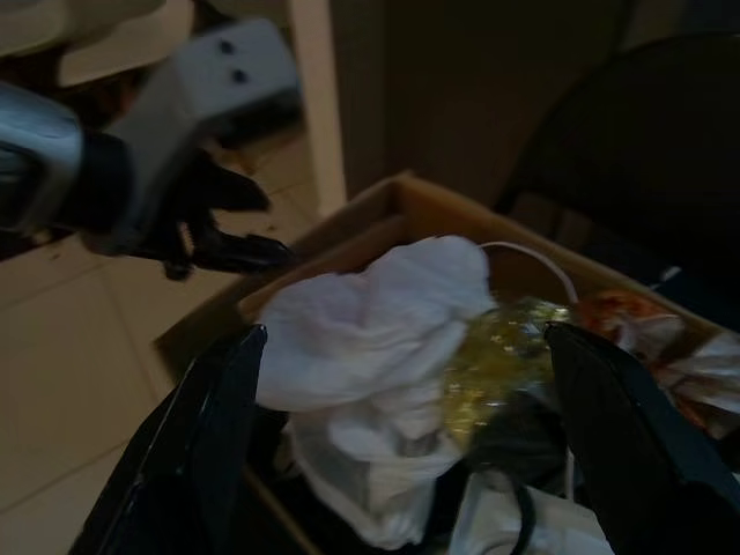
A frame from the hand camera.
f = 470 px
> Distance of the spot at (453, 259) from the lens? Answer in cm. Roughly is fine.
Roughly 29 centimetres
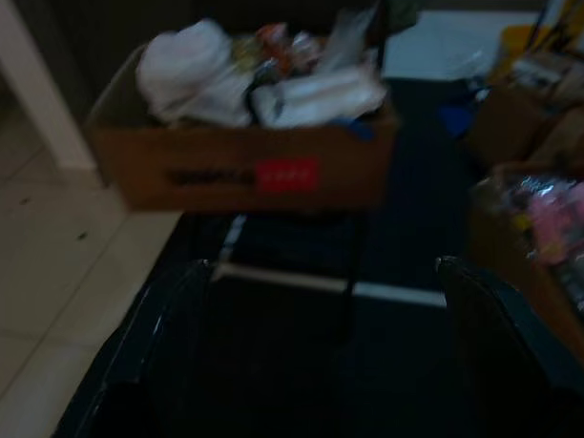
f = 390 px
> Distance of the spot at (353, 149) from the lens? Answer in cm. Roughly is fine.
Roughly 58 centimetres
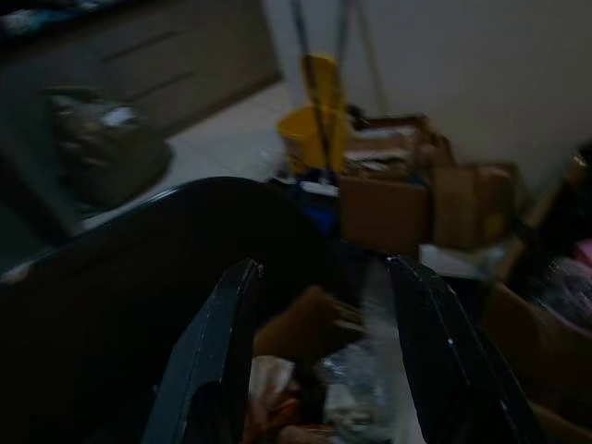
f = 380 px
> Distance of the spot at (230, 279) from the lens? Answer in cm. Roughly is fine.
Roughly 10 centimetres
